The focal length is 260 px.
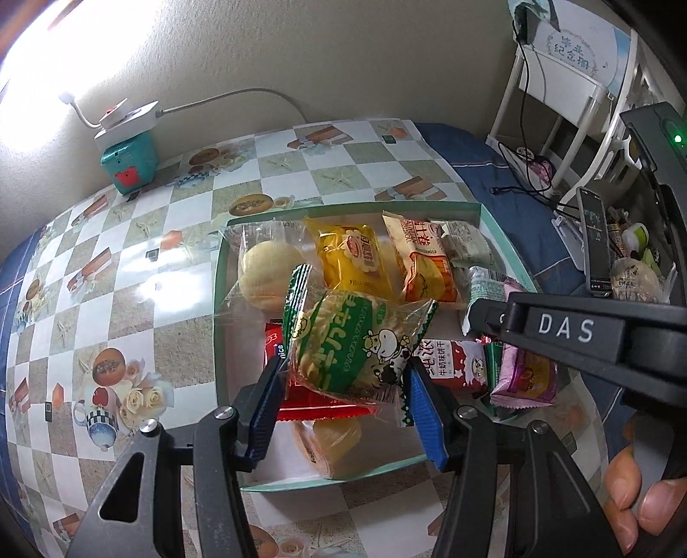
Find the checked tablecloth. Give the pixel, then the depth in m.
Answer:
(142, 241), 0.253 m

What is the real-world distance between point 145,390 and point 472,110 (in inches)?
29.45

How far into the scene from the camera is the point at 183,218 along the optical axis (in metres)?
0.272

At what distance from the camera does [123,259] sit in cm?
23.9

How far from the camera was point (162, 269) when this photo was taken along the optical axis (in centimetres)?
23.5

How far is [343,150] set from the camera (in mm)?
357

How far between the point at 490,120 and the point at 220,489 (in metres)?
0.760

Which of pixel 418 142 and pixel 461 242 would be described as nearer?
pixel 461 242

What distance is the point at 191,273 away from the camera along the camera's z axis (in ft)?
0.772

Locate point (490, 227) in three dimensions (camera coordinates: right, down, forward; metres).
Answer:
(0.174, -0.079, 0.266)

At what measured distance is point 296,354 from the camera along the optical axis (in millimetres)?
107

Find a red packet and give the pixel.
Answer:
(326, 404)

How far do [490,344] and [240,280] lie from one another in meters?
0.206

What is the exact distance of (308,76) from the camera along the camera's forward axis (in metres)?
0.323

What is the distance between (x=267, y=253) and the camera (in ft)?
0.653

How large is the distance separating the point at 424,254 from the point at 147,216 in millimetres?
346

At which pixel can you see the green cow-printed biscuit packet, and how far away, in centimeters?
[352,348], 10.7 centimeters

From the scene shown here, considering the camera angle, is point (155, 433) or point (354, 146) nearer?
point (155, 433)

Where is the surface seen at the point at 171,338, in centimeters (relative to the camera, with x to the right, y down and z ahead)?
(-15.4, 3.9, 19.9)

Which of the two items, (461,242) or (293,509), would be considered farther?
(461,242)
